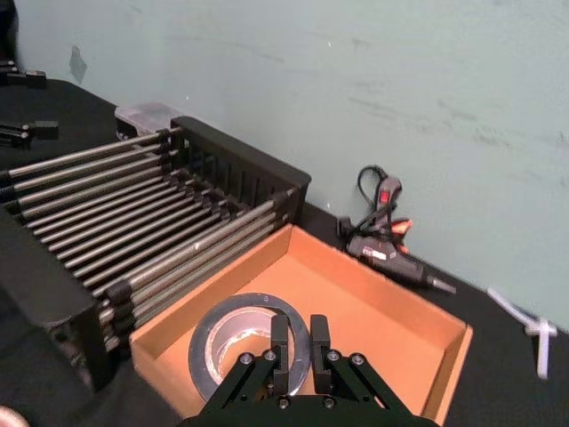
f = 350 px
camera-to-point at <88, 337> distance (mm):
215
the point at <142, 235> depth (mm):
383
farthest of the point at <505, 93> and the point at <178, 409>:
point at <505, 93>
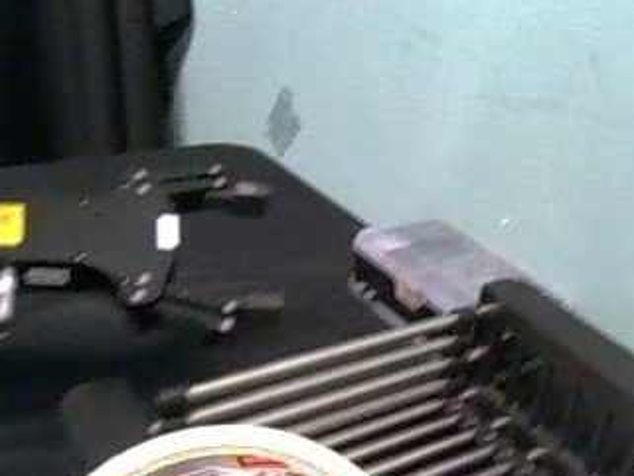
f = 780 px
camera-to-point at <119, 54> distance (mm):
1046
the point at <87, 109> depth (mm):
1064
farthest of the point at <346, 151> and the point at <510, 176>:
point at <346, 151>
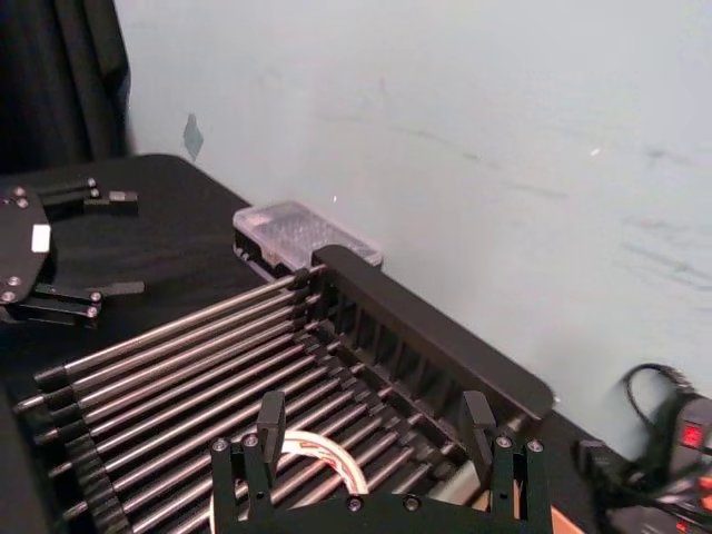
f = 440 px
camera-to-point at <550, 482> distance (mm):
311
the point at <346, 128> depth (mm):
444
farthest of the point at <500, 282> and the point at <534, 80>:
point at <500, 282>
